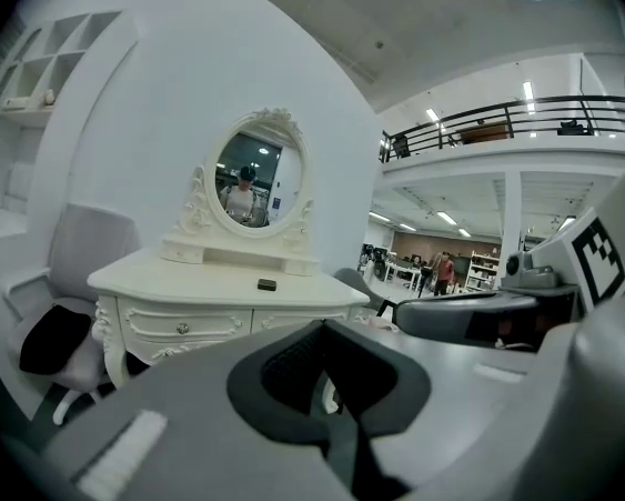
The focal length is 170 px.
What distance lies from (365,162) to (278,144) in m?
0.679

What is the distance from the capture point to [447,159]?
2.176 meters

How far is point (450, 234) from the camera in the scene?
479.7 centimetres

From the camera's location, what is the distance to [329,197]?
3.285 ft

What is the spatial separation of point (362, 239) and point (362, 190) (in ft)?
1.217

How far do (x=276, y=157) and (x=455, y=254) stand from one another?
682.6cm

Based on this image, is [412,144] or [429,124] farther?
[412,144]

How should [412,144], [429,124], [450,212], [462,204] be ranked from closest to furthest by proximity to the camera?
[429,124] < [412,144] < [462,204] < [450,212]

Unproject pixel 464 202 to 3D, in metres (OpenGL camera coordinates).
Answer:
(4.133, 1.258, -3.422)

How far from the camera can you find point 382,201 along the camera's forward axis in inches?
174.09

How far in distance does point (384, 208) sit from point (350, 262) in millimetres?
4115

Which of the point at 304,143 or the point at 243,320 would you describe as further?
the point at 304,143

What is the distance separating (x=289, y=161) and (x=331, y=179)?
284 mm

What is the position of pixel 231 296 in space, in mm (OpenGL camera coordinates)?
(-242, -137, -472)

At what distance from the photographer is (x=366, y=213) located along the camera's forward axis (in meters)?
1.218

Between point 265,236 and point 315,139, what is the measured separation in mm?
647

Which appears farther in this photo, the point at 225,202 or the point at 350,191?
the point at 350,191

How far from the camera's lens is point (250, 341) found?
7.3 centimetres

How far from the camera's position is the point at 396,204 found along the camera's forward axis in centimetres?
437.1

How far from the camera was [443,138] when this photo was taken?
97.91 inches

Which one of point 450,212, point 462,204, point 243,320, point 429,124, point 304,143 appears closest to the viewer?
point 243,320

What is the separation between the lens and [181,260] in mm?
581

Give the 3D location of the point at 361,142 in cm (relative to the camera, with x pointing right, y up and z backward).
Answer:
(35.9, 81.0, -107.8)
